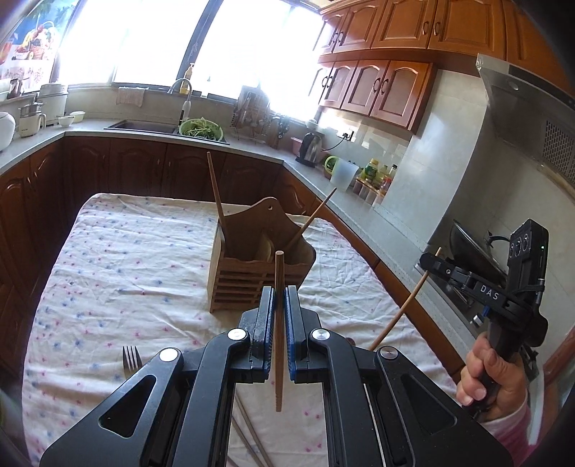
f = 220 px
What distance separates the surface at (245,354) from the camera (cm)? 6.8 centimeters
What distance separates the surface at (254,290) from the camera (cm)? 33.3 centimeters
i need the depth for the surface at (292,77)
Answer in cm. 164.7 centimeters
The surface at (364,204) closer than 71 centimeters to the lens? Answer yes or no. no
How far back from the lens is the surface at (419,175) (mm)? 838 millimeters
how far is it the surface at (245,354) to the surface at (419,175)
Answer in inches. 41.9 inches
